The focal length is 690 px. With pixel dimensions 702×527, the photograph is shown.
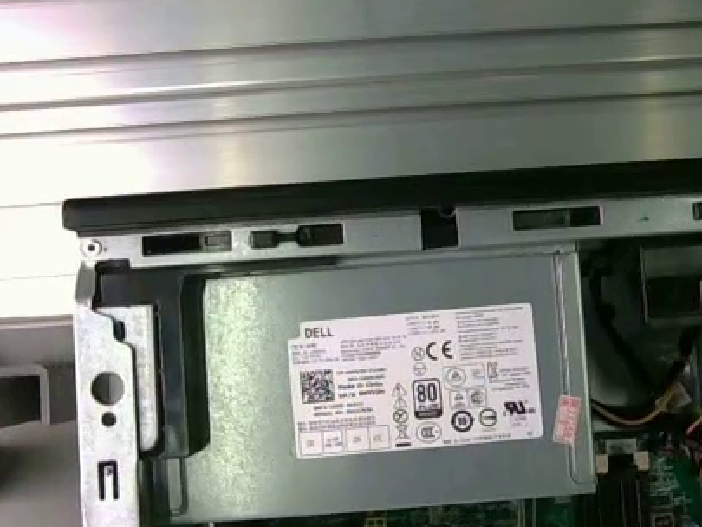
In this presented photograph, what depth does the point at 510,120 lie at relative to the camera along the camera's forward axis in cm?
37.9

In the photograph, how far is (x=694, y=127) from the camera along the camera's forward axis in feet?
1.219

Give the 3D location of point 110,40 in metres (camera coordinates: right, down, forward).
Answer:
(-0.133, -0.124, 0.399)

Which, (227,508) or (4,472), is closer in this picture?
(227,508)

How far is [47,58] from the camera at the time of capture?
1.314ft

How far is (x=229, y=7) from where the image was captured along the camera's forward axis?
1.298ft

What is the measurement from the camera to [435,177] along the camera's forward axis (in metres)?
0.207

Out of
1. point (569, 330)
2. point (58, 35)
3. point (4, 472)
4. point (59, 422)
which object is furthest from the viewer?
point (58, 35)

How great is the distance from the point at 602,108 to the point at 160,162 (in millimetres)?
247

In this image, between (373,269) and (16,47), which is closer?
(373,269)

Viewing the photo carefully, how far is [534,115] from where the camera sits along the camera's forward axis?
37.9 centimetres

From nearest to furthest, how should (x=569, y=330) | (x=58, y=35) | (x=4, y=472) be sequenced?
(x=569, y=330) → (x=4, y=472) → (x=58, y=35)

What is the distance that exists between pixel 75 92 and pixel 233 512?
277mm

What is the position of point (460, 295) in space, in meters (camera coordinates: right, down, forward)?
(0.035, 0.010, 0.213)

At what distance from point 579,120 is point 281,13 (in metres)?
0.177

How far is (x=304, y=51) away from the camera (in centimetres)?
39.1

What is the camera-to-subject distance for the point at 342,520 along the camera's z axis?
0.346 metres

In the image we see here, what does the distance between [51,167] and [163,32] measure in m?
0.097

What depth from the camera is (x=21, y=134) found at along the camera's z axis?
398 mm

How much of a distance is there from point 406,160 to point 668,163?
19.2 centimetres

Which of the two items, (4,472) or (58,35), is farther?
(58,35)

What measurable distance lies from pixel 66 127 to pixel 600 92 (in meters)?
0.297

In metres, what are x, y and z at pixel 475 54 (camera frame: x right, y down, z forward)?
(0.070, -0.117, 0.384)
